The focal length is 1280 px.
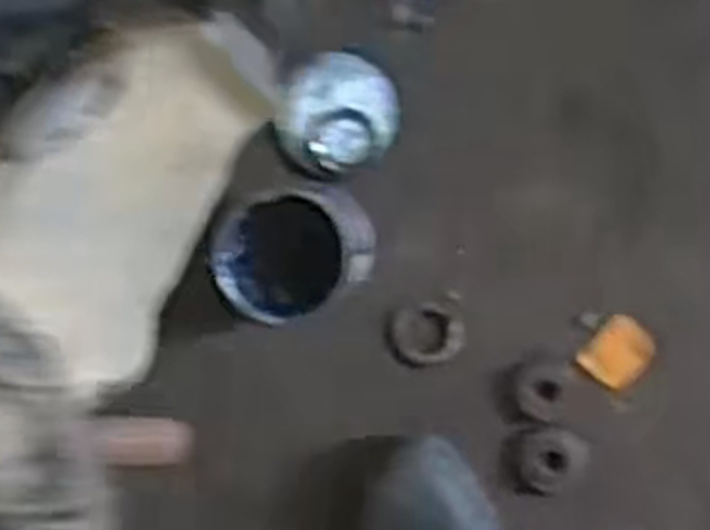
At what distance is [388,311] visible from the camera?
101.2 centimetres

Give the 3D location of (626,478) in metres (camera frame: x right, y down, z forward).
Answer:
(0.210, 0.166, 1.000)

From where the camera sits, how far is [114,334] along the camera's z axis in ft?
2.547

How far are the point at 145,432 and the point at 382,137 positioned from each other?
0.548m

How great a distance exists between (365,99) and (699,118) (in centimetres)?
25.6

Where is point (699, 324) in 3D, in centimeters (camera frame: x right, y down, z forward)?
(26.2, 4.5, 97.4)

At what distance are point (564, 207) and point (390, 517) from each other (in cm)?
27.3

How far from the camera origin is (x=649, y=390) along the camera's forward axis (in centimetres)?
98.9

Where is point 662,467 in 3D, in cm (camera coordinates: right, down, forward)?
(23.8, 15.6, 99.6)

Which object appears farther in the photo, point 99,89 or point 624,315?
point 624,315

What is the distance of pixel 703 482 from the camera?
0.991 meters

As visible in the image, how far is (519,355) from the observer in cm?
99.9

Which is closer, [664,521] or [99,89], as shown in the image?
[99,89]

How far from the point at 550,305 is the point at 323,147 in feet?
0.710

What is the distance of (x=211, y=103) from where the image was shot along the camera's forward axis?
0.750 metres

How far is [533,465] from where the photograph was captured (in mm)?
1005

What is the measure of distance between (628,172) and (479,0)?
0.572 ft

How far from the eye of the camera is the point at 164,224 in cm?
78.3

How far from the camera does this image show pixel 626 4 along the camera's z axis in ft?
3.101

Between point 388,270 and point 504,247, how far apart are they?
93 mm
